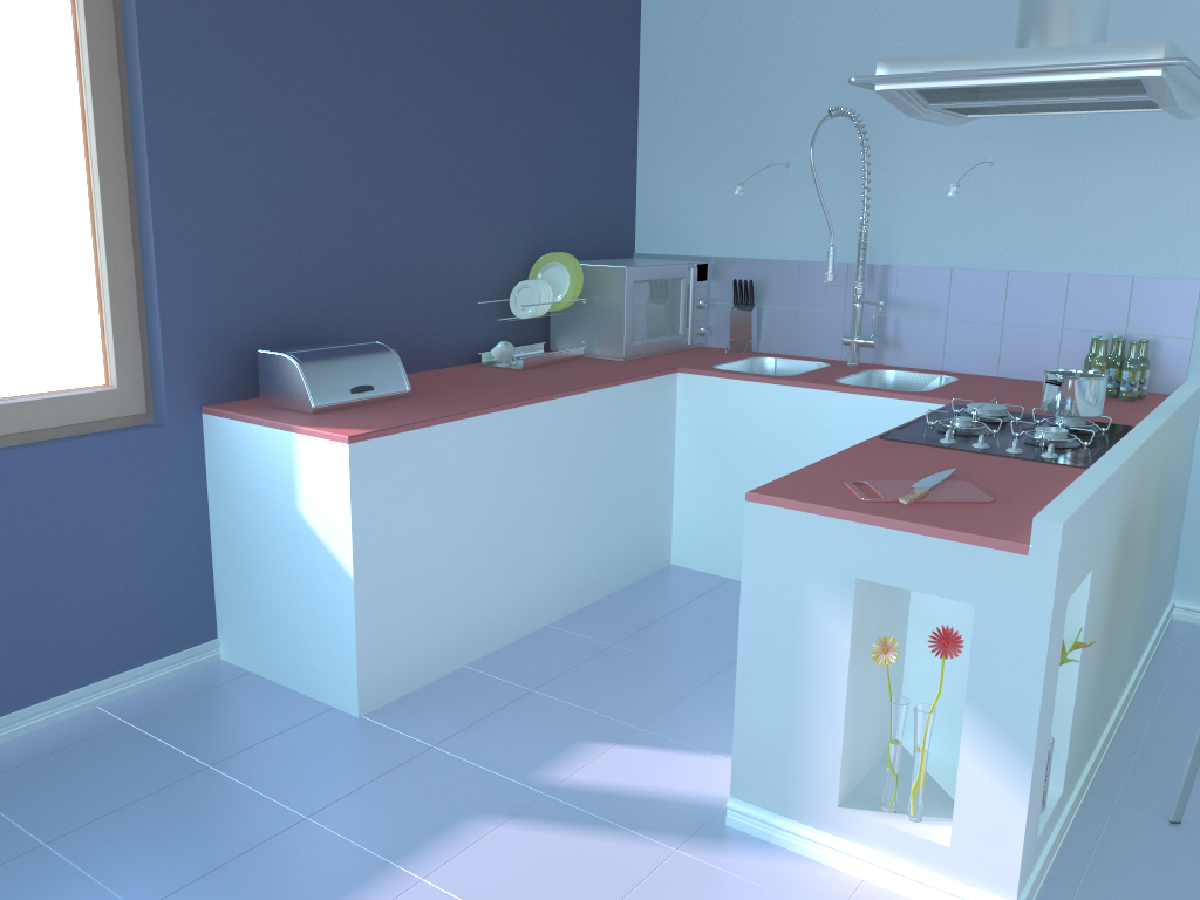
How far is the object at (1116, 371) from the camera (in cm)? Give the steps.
Edge pixels: (1119, 335), (1111, 397)
True span ≈ 19.7 cm
Apparent span = √((1119 - 1111)² + (397 - 335)²) = 63 px
Focal length ≈ 1040 px
Distance = focal length × true span / apparent span = 1040 × 19.7 / 63 = 325.2 cm
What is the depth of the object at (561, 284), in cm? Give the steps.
Edge pixels: (541, 256), (571, 304)
True span ≈ 21.0 cm
Apparent span = √((571 - 541)² + (304 - 256)²) = 57 px
Distance = focal length × true span / apparent span = 1040 × 21.0 / 57 = 383.2 cm
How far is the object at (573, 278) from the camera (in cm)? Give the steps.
Edge pixels: (566, 252), (560, 311)
True span ≈ 21.9 cm
Apparent span = √((566 - 560)² + (311 - 252)²) = 59 px
Distance = focal length × true span / apparent span = 1040 × 21.9 / 59 = 386.0 cm
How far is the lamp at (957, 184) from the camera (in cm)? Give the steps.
Edge pixels: (947, 195), (991, 158)
True span ≈ 19.1 cm
Apparent span = √((991 - 947)² + (195 - 158)²) = 57 px
Distance = focal length × true span / apparent span = 1040 × 19.1 / 57 = 348.5 cm
